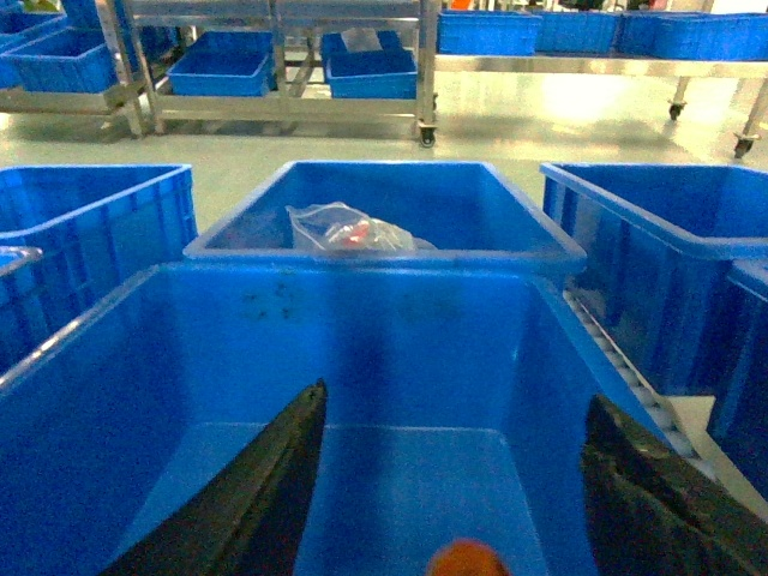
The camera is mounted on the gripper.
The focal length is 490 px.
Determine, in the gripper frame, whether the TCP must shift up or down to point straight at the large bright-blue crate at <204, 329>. down
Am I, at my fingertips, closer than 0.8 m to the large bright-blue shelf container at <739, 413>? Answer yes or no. Yes
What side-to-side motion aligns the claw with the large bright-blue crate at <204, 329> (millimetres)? left: 172
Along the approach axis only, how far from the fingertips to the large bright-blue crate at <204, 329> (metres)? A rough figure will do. 0.26
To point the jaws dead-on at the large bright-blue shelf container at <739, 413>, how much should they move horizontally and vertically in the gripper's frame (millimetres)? right: 288, down: 226
